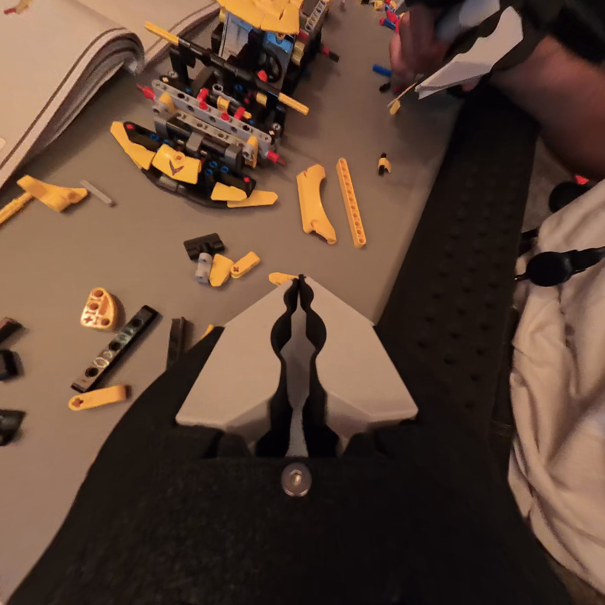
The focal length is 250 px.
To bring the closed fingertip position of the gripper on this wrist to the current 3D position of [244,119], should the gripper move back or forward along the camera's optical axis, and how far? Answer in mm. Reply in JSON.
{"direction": "forward", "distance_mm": 39}

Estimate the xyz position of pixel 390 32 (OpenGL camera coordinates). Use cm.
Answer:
(11.4, 34.8, -32.8)

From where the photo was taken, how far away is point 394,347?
0.087 metres

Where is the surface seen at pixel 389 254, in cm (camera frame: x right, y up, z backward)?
(7.6, 4.2, -22.2)

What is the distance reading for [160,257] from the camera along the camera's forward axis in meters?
0.170

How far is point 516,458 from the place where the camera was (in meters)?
0.242

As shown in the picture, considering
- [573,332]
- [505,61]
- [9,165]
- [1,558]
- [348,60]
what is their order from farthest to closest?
[348,60] > [573,332] > [505,61] > [9,165] > [1,558]

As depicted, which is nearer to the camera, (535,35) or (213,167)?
(213,167)

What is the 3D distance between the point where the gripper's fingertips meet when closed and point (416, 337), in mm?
94

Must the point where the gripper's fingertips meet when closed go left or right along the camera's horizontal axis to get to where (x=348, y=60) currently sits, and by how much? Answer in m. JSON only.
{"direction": "right", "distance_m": 0.052}

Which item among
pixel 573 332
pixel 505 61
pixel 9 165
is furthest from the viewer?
pixel 573 332

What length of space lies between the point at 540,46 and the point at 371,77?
17.7 centimetres

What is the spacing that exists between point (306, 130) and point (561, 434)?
0.342 m

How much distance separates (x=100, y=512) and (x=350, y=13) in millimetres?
491

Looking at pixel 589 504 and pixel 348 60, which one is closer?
pixel 589 504

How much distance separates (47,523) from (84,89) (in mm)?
259

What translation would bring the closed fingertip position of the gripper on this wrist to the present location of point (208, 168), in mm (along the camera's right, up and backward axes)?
(-64, 77, -21)

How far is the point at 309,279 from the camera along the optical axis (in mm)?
126

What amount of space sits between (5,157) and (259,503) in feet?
0.776

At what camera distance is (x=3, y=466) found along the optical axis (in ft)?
0.400

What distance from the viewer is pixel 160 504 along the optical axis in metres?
0.046

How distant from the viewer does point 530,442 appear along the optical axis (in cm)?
22.4

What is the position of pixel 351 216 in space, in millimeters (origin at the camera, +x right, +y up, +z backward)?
(42, 72, -214)

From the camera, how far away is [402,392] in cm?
7.1

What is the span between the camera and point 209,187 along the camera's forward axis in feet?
0.596

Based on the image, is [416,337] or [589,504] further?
[589,504]

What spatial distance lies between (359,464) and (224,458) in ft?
0.092
